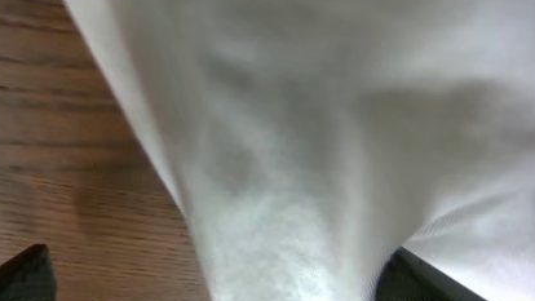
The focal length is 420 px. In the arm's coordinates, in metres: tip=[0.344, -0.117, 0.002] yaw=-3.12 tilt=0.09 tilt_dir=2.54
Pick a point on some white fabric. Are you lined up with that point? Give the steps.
White fabric: at (358, 38)
Spot straight below the gripper: (211, 241)
Error right in the image ≈ 0.028 m
Error up in the image ≈ 0.051 m
Image right, in the arm's axes = (cos(yaw), sin(yaw)) = (cos(-3.12), sin(-3.12)) = (-1.000, -0.022)
Image up, in the arm's axes = (-sin(yaw), cos(yaw)) = (0.022, -1.000)
Move = error right × image right + error up × image up = 0.028 × (-1.000, -0.022) + 0.051 × (0.022, -1.000) = (-0.027, -0.052) m
New position = tip + move = (0.344, -0.117) + (-0.027, -0.052) = (0.317, -0.169) m
Length of the move = √((-0.027)² + (-0.052)²) = 0.059 m
Lined up (within 0.02 m)? 0.059 ≥ 0.02, so no
